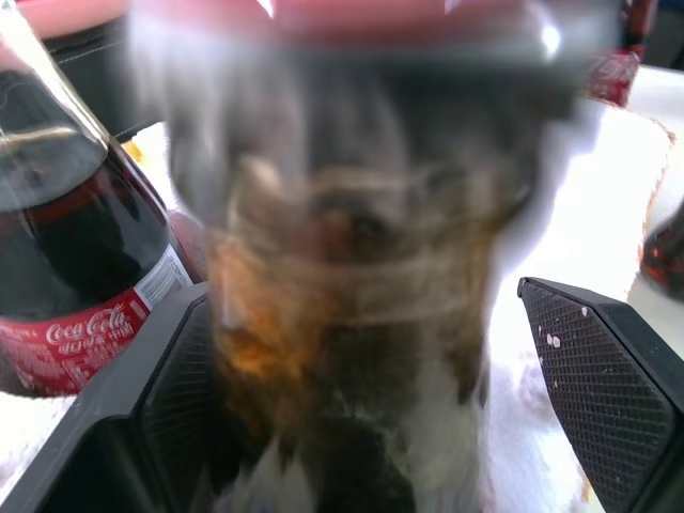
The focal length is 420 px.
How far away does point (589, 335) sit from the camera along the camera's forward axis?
7.6 cm

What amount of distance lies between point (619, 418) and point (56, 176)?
0.116 meters

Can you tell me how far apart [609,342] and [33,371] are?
4.83 inches

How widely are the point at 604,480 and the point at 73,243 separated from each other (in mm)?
113

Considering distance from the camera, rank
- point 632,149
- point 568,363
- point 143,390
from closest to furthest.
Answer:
point 143,390, point 568,363, point 632,149

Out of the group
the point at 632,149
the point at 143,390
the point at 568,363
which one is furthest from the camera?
the point at 632,149

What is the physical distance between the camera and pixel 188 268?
0.393 feet

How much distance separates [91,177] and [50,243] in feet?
0.056

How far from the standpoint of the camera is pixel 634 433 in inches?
2.52

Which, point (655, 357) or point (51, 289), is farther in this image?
point (51, 289)

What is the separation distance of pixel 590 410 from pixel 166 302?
79mm

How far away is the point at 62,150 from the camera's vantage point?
0.296 ft

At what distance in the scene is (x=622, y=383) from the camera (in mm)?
68

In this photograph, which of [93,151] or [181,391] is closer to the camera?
[181,391]

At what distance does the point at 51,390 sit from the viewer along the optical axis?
0.100m

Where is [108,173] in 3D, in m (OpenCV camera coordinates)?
(-0.056, -0.020, 0.101)

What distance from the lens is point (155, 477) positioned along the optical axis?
0.200ft

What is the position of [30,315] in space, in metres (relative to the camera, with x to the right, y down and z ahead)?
(-0.071, 0.013, 0.095)

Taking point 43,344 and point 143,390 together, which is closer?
point 143,390

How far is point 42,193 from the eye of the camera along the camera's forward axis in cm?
8.7

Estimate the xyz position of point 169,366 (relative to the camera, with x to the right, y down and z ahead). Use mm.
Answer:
(-26, 17, 64)

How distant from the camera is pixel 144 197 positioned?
111 mm
